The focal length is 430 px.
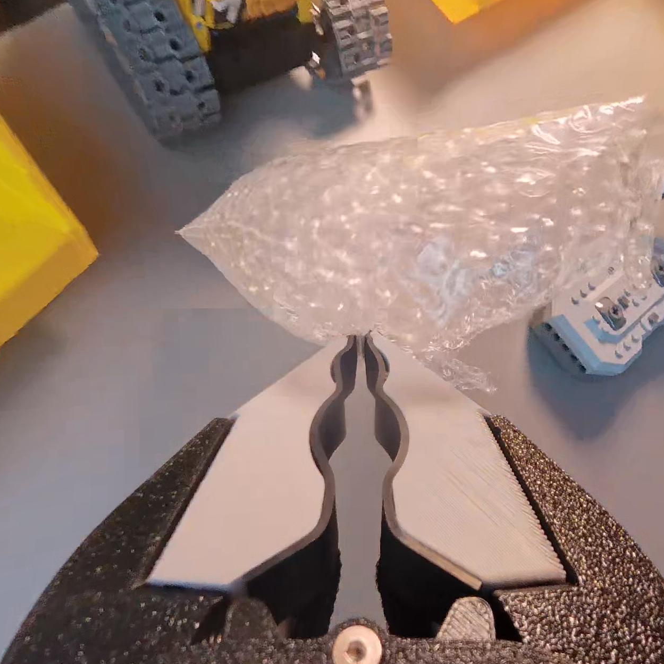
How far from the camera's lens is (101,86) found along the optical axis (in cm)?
28.6

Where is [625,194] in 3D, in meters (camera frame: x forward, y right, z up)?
(0.140, 0.098, 0.044)

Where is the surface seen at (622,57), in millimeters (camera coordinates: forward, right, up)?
(362, 241, 222)

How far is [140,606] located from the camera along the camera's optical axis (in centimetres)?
5.9

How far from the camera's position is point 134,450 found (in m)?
0.22

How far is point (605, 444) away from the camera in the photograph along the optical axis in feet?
0.83

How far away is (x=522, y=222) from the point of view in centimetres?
12.9

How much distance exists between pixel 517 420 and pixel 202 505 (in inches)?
8.82

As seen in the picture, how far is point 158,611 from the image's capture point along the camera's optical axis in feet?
0.19

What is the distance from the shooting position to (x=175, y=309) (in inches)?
9.72

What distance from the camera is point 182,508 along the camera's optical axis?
0.244 ft

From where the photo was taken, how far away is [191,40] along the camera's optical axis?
0.796 feet

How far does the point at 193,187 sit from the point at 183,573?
24.8 centimetres

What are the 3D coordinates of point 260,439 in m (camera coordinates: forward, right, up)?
(0.090, -0.015, -0.024)

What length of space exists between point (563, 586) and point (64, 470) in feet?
0.75
